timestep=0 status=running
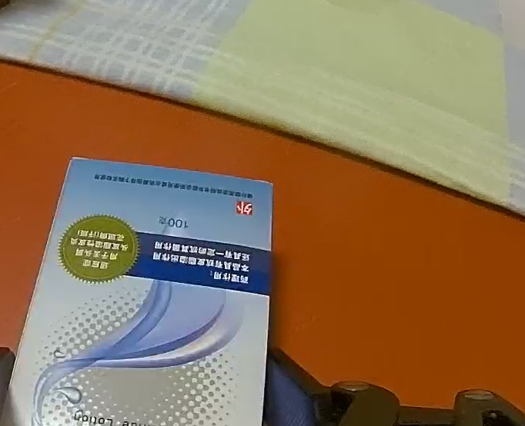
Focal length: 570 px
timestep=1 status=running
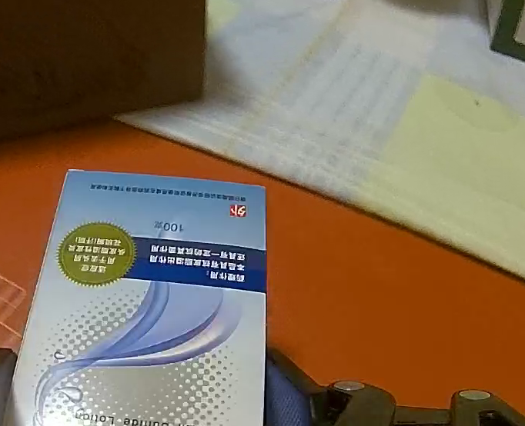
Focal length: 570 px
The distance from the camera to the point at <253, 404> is 5 in.
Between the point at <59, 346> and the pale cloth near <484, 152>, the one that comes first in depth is the point at <59, 346>.
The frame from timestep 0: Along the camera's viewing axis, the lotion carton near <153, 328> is 5 in out.
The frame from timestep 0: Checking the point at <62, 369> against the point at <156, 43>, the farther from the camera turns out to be the point at <156, 43>.
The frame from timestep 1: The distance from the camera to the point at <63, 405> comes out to 4 in.
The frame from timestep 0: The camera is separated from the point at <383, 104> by 10 in.
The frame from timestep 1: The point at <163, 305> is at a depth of 5 in.
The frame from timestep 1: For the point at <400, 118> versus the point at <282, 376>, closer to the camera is the point at <282, 376>.
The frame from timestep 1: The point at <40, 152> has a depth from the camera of 12 in.
